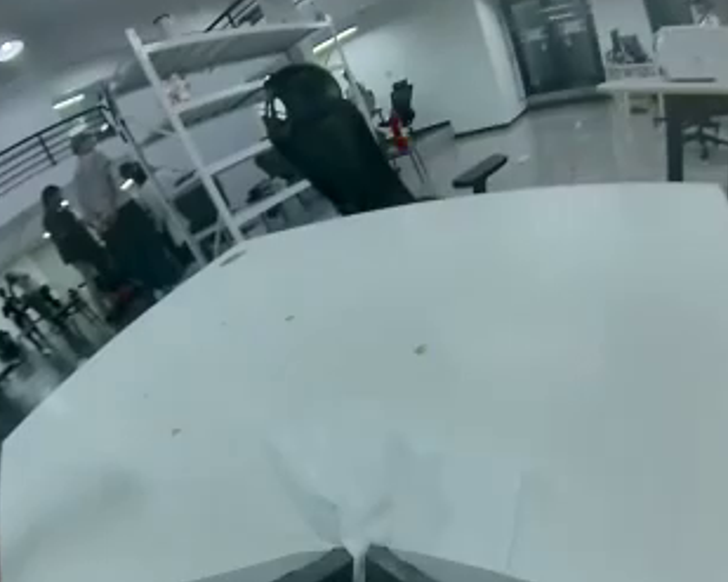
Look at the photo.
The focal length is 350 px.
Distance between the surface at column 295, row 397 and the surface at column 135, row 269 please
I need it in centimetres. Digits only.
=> 356.4
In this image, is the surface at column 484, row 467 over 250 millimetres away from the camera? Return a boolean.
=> False
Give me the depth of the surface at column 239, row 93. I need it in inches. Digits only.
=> 90.0
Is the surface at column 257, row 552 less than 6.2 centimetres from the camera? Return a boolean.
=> False
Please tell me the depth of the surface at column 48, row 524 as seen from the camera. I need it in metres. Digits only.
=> 0.185
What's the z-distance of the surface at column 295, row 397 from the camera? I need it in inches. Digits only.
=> 8.4
